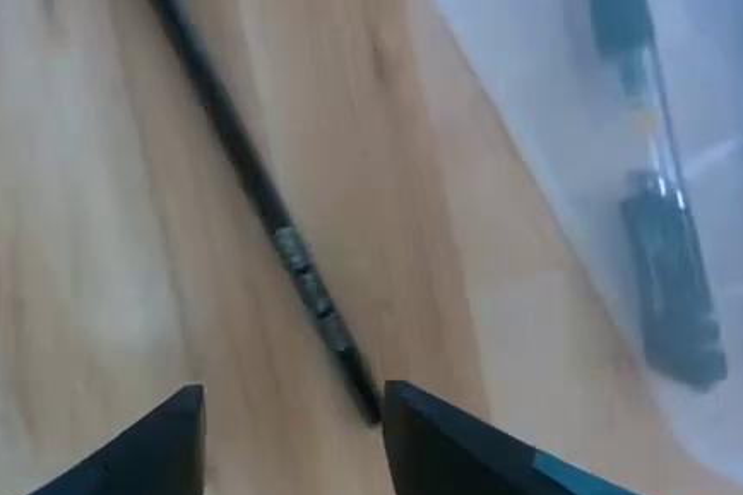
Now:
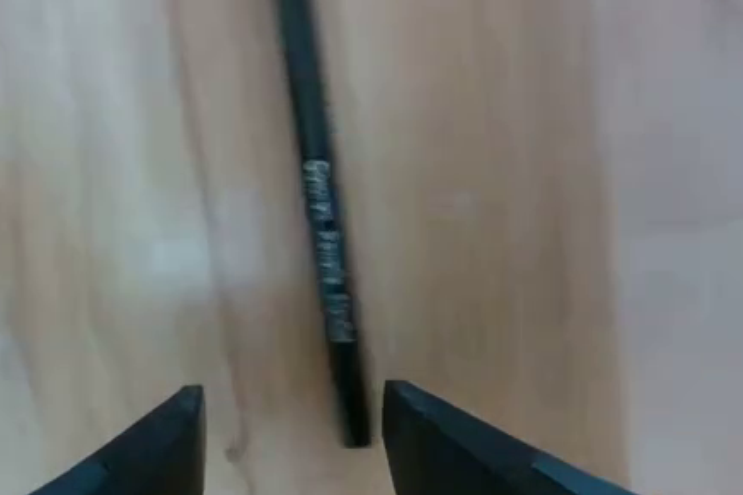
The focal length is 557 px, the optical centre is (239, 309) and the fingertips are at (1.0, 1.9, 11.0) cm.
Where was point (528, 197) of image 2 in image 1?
[409, 262]
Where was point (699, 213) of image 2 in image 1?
[520, 272]
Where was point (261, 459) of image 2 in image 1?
[226, 476]
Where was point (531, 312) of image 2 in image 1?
[421, 347]
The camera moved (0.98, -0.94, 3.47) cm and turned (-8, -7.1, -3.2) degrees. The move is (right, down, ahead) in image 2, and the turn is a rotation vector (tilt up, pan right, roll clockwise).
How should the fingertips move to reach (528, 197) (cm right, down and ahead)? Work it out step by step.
Same point in image 1: (409, 262)
Lens distortion: small
With the camera's turn undone = (409, 262) rotated by (8, 7.1, 3.2) degrees = (497, 190)
Parallax in x = 497 - 528 = -31 px
Pixels from centre = 497 - 239 = 258 px
Depth = (focal length * move right - pixels from centre * move ahead) / parallax = (557 * 0.98 - 258 * 3.47) / (-31) = (545.86 - 895.26) / (-31) = -349.4 / (-31) = 11.3 cm
Right of the camera = (x - centre x) * depth / focal length = (528 - 239) * 11.3 / 557 = 5.9 cm
Down from the camera = (y - centre y) * depth / focal length = (197 - 309) * 11.3 / 557 = -2.3 cm
Offset = (right, down, depth) - fingertips = (5.9, -2.3, 11.3) - (1.0, 1.9, 11.0) = (4.9, -4.2, 0.3) cm
Between the fingers? no
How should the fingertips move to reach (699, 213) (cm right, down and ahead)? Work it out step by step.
Same point in image 1: (520, 272)
Lens distortion: small
With the camera's turn undone = (520, 272) rotated by (8, 7.1, 3.2) degrees = (623, 206)
Parallax in x = 623 - 699 = -76 px
Pixels from centre = 623 - 239 = 384 px
Depth = (focal length * move right - pixels from centre * move ahead) / parallax = (557 * 0.98 - 384 * 3.47) / (-76) = (545.86 - 1332.48) / (-76) = -786.62 / (-76) = 10.4 cm
Right of the camera = (x - centre x) * depth / focal length = (699 - 239) * 10.4 / 557 = 8.6 cm
Down from the camera = (y - centre y) * depth / focal length = (213 - 309) * 10.4 / 557 = -1.8 cm
Offset = (right, down, depth) - fingertips = (8.6, -1.8, 10.4) - (1.0, 1.9, 11.0) = (7.6, -3.7, -0.6) cm
Between the fingers? no
